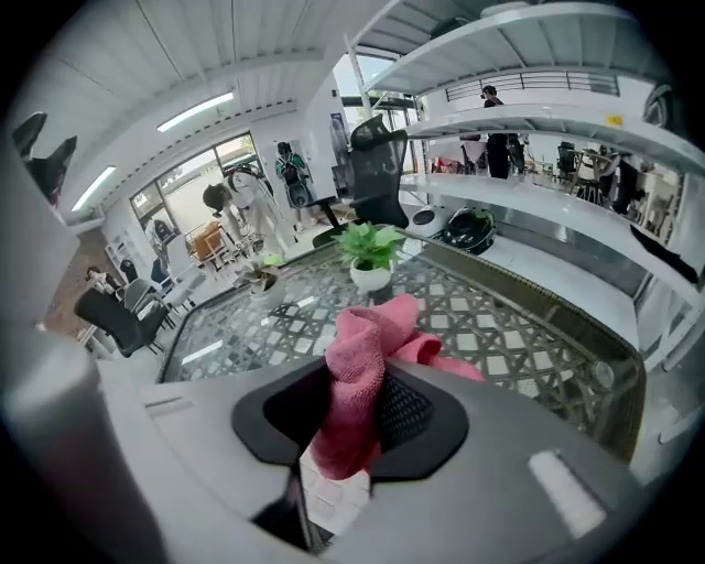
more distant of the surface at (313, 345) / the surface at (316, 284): The surface at (316, 284).
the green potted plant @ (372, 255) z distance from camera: 8.1 in.
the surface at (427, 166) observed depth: 55.2 in.
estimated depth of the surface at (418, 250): 13.2 in.
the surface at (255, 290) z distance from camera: 8.8 in.
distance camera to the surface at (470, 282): 8.9 in.
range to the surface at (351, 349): 3.2 in.
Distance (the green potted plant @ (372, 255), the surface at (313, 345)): 5.7 in.
